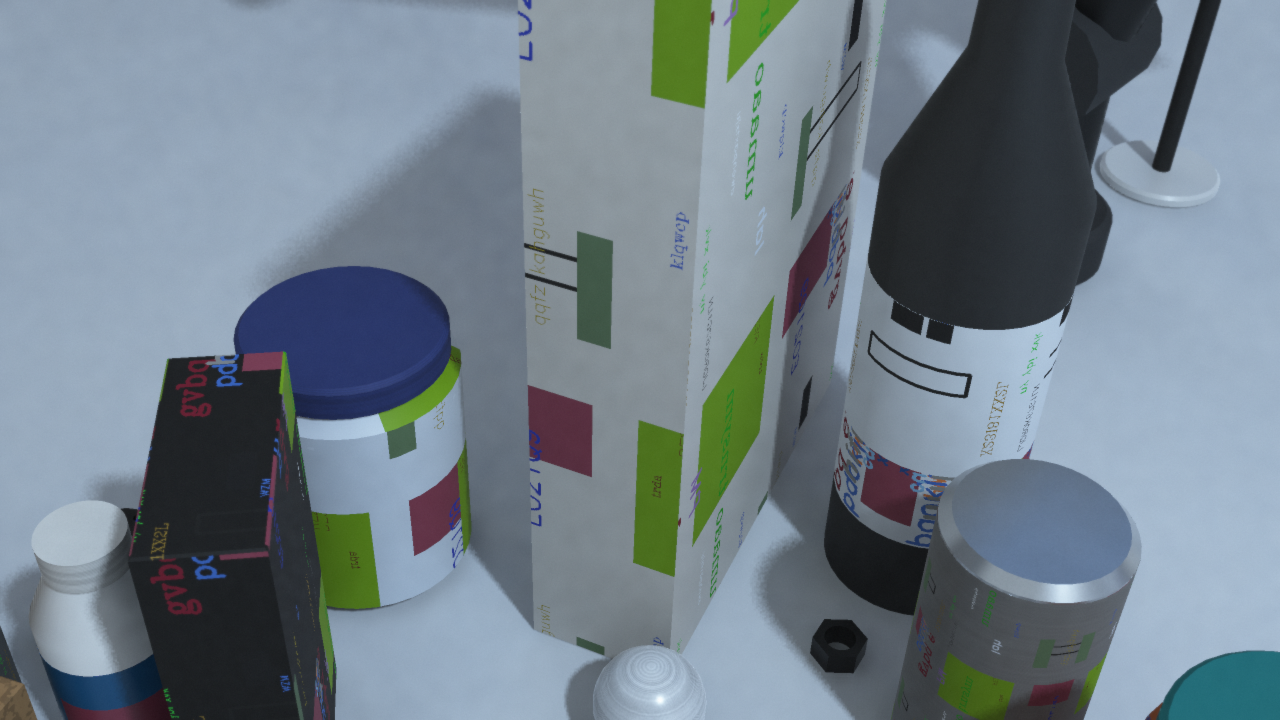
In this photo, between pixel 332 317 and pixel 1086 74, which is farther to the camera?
pixel 1086 74

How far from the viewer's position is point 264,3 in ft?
3.394

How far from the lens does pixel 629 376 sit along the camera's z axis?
47.8cm

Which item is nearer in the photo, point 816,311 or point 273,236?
point 816,311

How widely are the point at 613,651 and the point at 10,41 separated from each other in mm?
674

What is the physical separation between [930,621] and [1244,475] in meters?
0.263

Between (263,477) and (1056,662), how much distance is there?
257mm

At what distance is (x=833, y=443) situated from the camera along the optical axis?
67.7 centimetres

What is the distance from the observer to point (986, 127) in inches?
18.51

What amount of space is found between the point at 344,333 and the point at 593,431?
11.0cm

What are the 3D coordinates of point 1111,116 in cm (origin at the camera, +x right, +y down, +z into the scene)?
(31.0, -16.0, 93.8)

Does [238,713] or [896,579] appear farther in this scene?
[896,579]

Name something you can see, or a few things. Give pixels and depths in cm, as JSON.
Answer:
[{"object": "jar", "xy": [373, 426], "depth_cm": 52.6}, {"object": "box", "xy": [232, 547], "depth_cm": 39.4}]

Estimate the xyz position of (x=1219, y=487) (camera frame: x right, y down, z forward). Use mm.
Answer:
(269, 59, 661)

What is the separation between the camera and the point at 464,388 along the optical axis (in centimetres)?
70.1

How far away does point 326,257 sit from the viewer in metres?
0.785

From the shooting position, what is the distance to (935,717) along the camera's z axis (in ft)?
1.638

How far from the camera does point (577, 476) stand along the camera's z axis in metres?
0.517
